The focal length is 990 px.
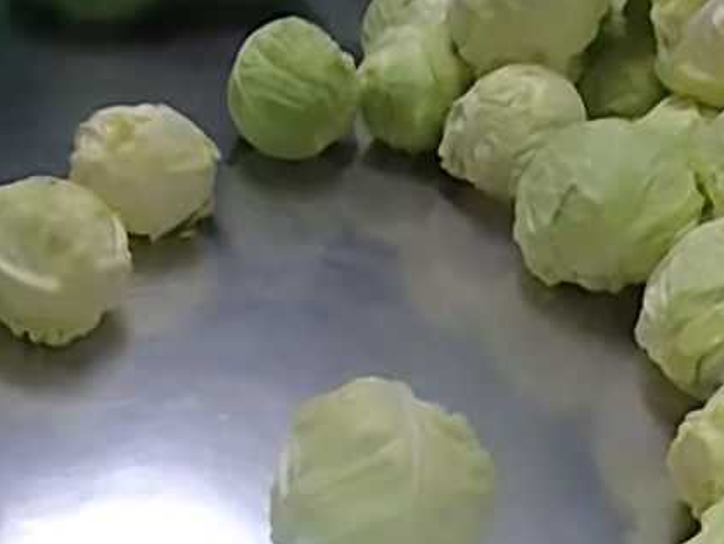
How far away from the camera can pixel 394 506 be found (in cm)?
46.1

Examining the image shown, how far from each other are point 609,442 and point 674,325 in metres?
0.18

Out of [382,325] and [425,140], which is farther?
[425,140]

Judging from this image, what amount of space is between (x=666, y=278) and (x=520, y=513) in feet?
0.62

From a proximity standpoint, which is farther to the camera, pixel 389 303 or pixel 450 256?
pixel 450 256

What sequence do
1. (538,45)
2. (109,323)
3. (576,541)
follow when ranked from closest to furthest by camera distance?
(576,541)
(109,323)
(538,45)

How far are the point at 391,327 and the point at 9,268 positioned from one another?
0.852 feet

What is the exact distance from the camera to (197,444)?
1.981 ft

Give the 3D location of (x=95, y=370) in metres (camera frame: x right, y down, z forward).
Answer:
(-0.176, 0.065, 0.641)

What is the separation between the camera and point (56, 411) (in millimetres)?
612

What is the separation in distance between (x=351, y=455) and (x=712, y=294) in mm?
279

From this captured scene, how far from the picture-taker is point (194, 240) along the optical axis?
0.76m

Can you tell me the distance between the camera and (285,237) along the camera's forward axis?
80.9 cm

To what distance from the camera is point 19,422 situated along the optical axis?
0.60 meters

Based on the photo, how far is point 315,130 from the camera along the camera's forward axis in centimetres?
83.4

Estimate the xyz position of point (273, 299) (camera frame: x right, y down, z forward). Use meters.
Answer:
(-0.063, 0.020, 0.705)

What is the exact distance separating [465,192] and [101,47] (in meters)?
0.39

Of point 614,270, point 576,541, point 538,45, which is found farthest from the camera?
point 538,45

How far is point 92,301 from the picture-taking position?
0.62 metres

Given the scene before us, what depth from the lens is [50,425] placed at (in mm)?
600

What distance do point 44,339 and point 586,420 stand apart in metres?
0.42

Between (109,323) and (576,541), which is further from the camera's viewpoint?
(109,323)

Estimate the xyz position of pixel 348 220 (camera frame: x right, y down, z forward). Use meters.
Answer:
(-0.013, -0.045, 0.866)
